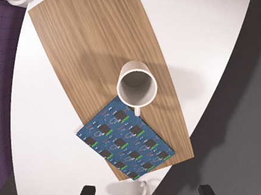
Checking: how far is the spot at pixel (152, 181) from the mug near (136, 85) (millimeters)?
328 mm.

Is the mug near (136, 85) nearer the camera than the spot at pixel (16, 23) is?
Yes.

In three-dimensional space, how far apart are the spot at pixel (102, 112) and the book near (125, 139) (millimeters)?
97 mm.

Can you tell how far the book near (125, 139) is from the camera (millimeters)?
437 mm.

